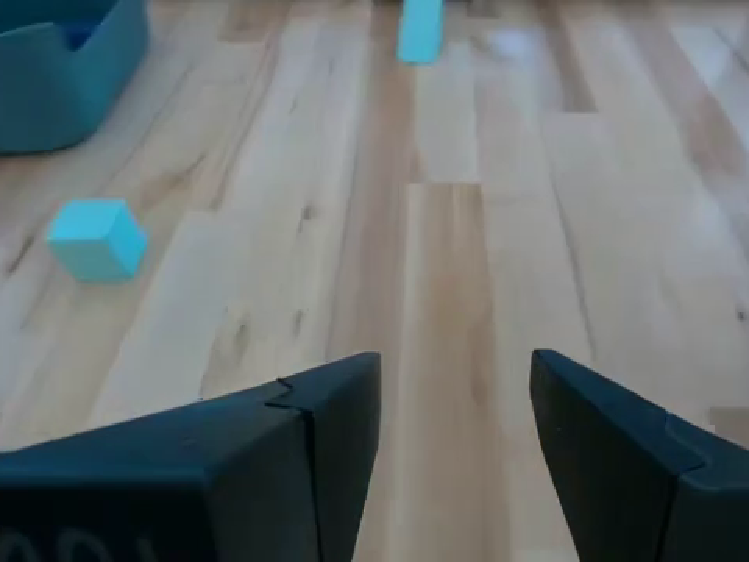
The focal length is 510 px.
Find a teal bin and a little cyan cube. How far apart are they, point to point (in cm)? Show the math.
Teal bin: pixel (19, 64), depth: about 28.2 cm
Little cyan cube: pixel (95, 239), depth: about 24.0 cm
Difference in the image plane: about 12.4 cm
Depth difference = 28.2 - 24.0 = 4.2 cm
Straight-line distance = sqrt(difference in the image plane^2 + depth difference^2) = sqrt(12.4^2 + 4.2^2) = 13.1 cm
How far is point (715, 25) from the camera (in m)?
0.443
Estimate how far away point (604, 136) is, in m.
0.340
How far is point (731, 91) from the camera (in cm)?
37.4
